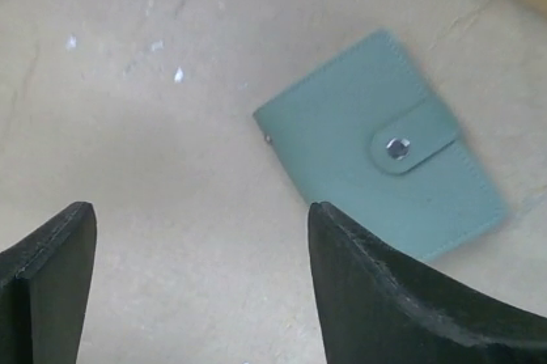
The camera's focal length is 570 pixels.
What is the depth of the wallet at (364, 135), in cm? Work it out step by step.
True size ≈ 10.3 cm
Edges: (319, 68), (442, 252)
Apparent size = sqrt((442 - 319)^2 + (252 - 68)^2) = 221 px
Distance = focal length * true size / apparent size = 570 * 10.3 / 221 = 26.6 cm
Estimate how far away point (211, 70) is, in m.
0.313
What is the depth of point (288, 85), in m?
0.301
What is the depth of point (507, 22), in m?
0.270
